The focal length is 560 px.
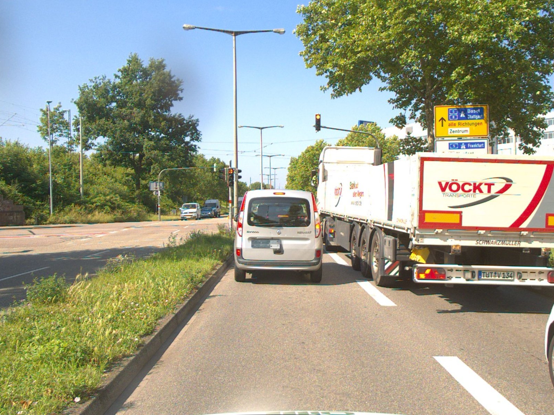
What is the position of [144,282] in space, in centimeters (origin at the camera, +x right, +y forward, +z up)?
(-192, 813, -104)

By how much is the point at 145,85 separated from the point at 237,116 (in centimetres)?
5048

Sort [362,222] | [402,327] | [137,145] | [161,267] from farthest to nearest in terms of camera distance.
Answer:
[137,145], [362,222], [161,267], [402,327]

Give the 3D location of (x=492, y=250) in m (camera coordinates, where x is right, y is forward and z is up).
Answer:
(3.96, 10.24, -0.75)

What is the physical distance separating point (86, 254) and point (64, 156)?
5923cm

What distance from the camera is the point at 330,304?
8751mm

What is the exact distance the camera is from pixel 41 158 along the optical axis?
5423 centimetres

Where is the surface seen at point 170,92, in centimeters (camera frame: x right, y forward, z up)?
(-1466, 7735, 1520)

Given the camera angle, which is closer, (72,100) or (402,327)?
(402,327)

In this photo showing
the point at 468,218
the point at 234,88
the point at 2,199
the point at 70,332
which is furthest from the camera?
the point at 2,199

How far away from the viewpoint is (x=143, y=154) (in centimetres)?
7733

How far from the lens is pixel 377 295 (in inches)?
377

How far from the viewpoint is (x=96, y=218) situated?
51683 millimetres

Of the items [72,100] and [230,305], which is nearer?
[230,305]

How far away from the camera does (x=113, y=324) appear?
588cm

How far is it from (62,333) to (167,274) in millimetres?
4016

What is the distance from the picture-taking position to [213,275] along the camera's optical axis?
1079 cm

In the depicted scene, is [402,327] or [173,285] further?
[173,285]

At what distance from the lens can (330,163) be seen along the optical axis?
72.5 ft

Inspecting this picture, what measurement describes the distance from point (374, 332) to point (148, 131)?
7200cm

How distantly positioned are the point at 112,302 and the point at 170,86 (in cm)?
7448

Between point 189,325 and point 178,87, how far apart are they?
73.0m

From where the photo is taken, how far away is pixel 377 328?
7090 mm
